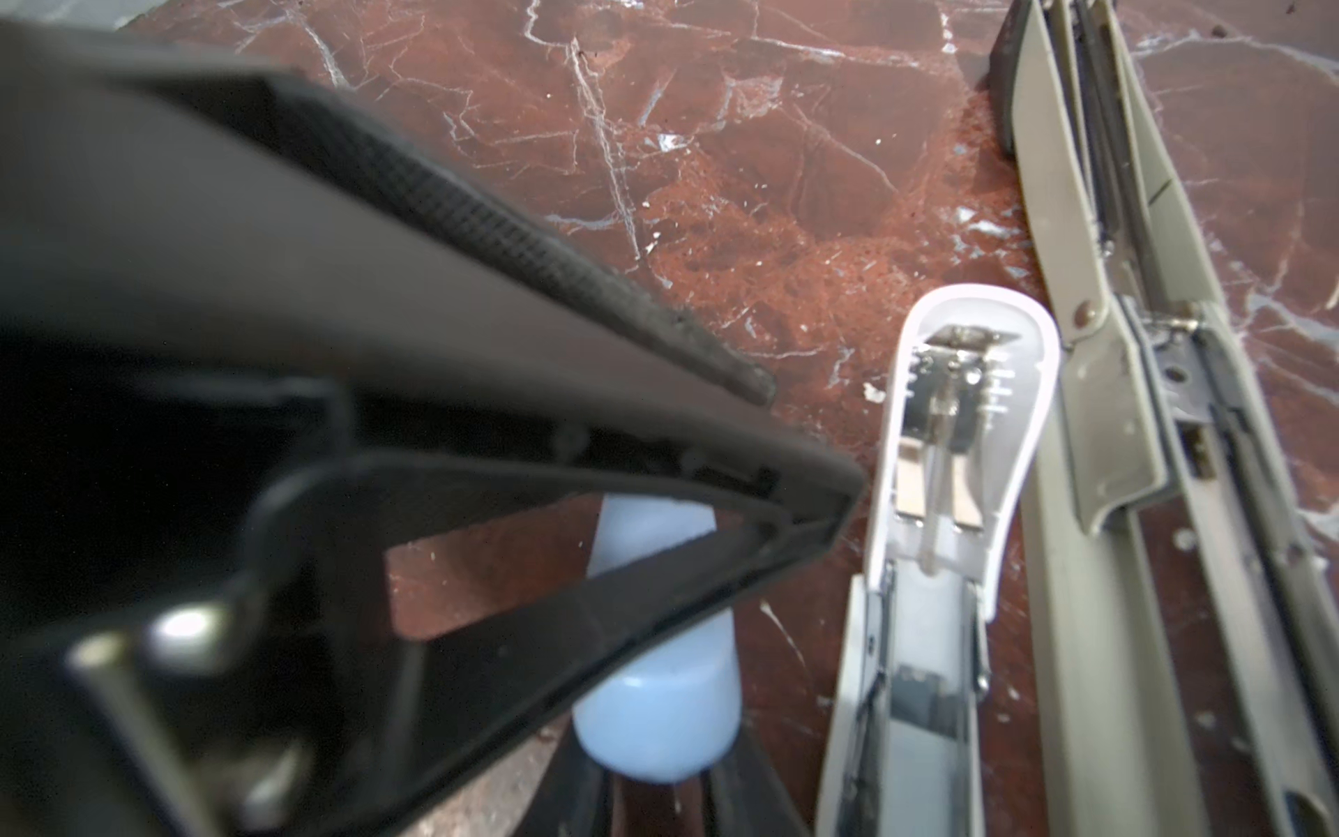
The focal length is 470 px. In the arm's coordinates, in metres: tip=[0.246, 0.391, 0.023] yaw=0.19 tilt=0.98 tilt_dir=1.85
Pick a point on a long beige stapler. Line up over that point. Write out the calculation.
Long beige stapler: pixel (1132, 361)
Going straight down, the gripper lands at: (646, 691)
Error right in the image: about 0.102 m
Error up in the image: about 0.054 m
Image right, in the arm's axes = (cos(yaw), sin(yaw)) = (cos(0.19), sin(0.19)) = (0.982, 0.189)
Image up, in the arm's axes = (-sin(yaw), cos(yaw)) = (-0.189, 0.982)
Move = error right * image right + error up * image up = 0.102 * (0.982, 0.189) + 0.054 * (-0.189, 0.982) = (0.090, 0.072) m
New position = tip + move = (0.246, 0.391) + (0.090, 0.072) = (0.336, 0.463) m
Distance to move = sqrt(0.090^2 + 0.072^2) = 0.115 m
Lined up already (within 0.02 m)? 0.115 >= 0.02, so no
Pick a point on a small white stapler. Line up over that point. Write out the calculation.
Small white stapler: pixel (957, 450)
Going straight down, the gripper lands at: (646, 691)
Error right in the image: about 0.067 m
Error up in the image: about 0.040 m
Image right, in the arm's axes = (cos(yaw), sin(yaw)) = (cos(0.19), sin(0.19)) = (0.982, 0.189)
Image up, in the arm's axes = (-sin(yaw), cos(yaw)) = (-0.189, 0.982)
Move = error right * image right + error up * image up = 0.067 * (0.982, 0.189) + 0.040 * (-0.189, 0.982) = (0.058, 0.052) m
New position = tip + move = (0.246, 0.391) + (0.058, 0.052) = (0.304, 0.443) m
Distance to move = sqrt(0.058^2 + 0.052^2) = 0.078 m
Lined up already (within 0.02 m)? 0.078 >= 0.02, so no
